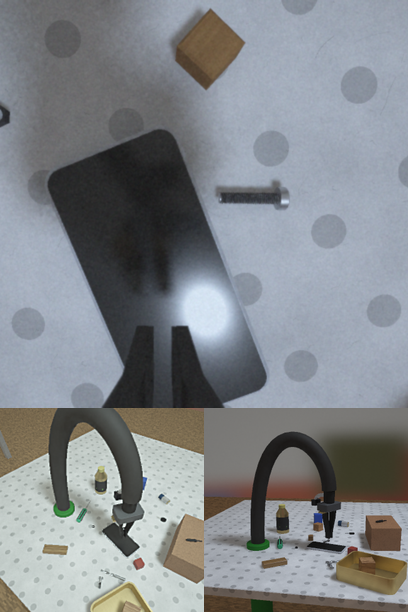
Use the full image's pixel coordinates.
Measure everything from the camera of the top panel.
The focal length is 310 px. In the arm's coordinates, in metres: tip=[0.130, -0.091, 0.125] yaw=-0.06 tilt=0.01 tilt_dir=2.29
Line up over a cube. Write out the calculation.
Cube: pixel (208, 49)
Going straight down, the gripper lands at: (162, 308)
Error right in the image ≈ 0.020 m
Error up in the image ≈ 0.120 m
Image right, in the arm's axes = (cos(yaw), sin(yaw)) = (cos(-0.06), sin(-0.06)) = (0.998, -0.060)
Image up, in the arm's axes = (-sin(yaw), cos(yaw)) = (0.060, 0.998)
Move = error right × image right + error up × image up = 0.020 × (0.998, -0.060) + 0.120 × (0.060, 0.998) = (0.027, 0.119) m
Goal = tip + move = (0.130, -0.091) + (0.027, 0.119) = (0.157, 0.028) m
Length of the move = √(0.027² + 0.119²) = 0.122 m
Lined up before moving (within 0.02 m)? 0.122 ≥ 0.02, so no
